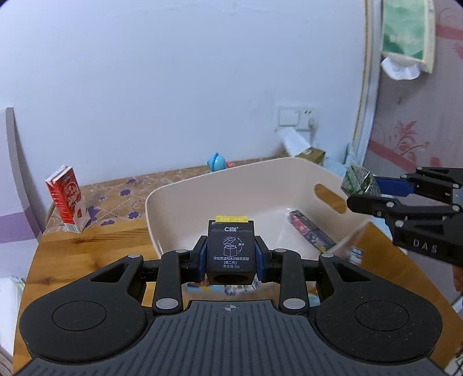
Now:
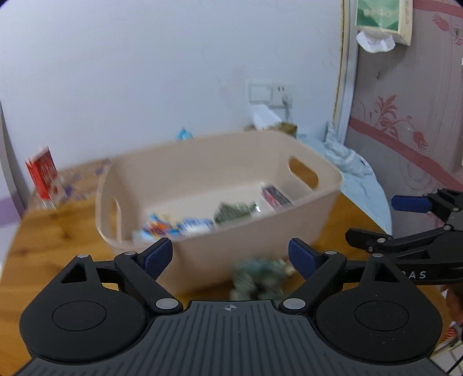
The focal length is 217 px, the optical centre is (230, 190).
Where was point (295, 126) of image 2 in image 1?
[323, 152]
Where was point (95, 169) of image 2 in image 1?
[119, 188]
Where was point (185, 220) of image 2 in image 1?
hidden
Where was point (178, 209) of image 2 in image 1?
hidden
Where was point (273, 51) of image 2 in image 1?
[302, 74]
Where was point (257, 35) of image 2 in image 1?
[288, 56]
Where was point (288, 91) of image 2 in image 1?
[315, 115]
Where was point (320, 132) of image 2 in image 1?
[340, 154]
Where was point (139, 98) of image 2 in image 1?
[168, 117]
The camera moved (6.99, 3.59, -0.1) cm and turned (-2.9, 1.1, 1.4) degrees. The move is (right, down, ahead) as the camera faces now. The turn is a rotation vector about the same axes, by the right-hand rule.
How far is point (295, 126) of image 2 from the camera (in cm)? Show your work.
Same point in image 1: (323, 152)
Lens distortion: too large to triangulate
Estimated depth ~ 57.7 cm
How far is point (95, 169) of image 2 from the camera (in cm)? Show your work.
Same point in image 1: (119, 188)
Lens distortion: too large to triangulate
Estimated depth ~ 51.0 cm
